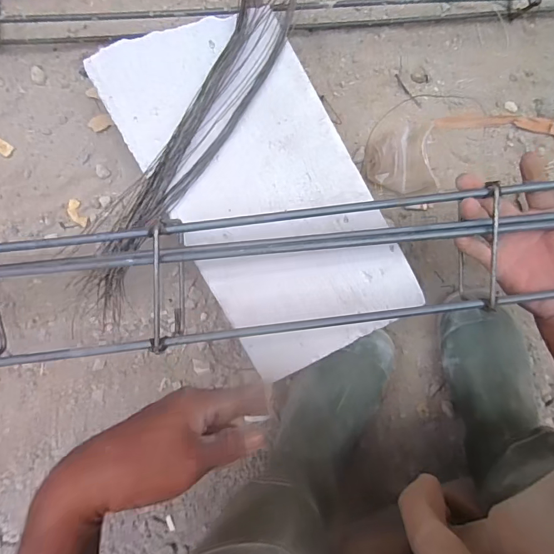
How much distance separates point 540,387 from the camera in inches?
20.55

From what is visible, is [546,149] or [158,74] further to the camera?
[546,149]

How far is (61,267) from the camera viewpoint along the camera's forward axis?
14.99 inches

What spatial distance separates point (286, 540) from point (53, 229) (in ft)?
1.462

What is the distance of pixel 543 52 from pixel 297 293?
0.425 m

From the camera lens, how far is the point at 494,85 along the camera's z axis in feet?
1.498

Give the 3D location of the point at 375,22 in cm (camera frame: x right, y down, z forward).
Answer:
(11.9, -30.7, 44.6)

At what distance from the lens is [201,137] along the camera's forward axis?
416 mm

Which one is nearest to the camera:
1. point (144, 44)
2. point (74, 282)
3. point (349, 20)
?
point (144, 44)

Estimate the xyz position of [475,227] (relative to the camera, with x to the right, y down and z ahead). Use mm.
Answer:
(185, -46, 355)

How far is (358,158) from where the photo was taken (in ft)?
1.611

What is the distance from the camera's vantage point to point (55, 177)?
52.5 centimetres

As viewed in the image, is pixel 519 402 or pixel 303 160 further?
pixel 519 402

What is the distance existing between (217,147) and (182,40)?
0.112 metres

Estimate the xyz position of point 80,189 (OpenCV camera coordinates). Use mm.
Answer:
(-240, -111, 525)

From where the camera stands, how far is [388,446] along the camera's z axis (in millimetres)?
550

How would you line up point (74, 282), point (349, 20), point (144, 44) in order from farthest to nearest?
point (74, 282) → point (349, 20) → point (144, 44)

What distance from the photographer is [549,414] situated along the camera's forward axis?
1.726 feet

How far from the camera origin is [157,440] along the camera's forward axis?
31.3 cm

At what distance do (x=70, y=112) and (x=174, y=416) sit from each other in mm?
395

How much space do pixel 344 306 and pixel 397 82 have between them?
0.284 meters

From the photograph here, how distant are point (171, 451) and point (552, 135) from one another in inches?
21.04

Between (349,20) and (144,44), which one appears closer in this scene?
(144,44)
